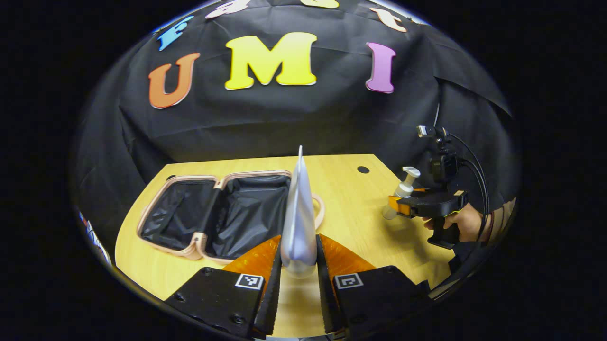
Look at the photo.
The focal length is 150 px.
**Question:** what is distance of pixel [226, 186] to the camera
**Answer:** 41.3 centimetres.

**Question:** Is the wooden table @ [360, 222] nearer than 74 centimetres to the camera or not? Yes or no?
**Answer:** Yes.

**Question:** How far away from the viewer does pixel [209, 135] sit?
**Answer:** 52.7 centimetres.

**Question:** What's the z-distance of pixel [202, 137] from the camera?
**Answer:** 52.3 centimetres.

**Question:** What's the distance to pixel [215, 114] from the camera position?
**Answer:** 47.8 centimetres.

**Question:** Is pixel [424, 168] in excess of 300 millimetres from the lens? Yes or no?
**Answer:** Yes.

